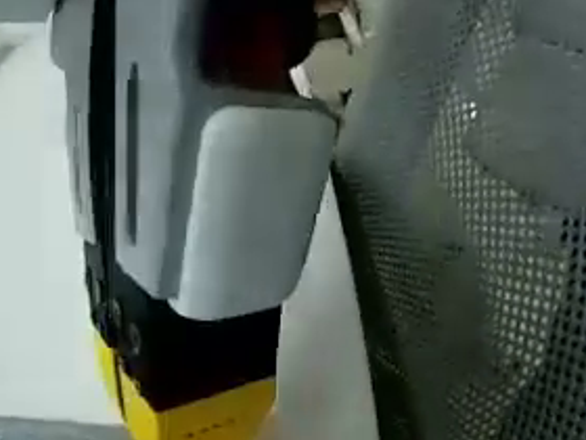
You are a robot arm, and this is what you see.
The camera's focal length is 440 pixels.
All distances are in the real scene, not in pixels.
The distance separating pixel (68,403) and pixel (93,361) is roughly 2 cm.
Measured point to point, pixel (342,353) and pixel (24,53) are 59 cm apart.
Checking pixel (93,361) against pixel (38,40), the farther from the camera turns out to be pixel (38,40).
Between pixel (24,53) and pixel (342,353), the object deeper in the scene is pixel (24,53).
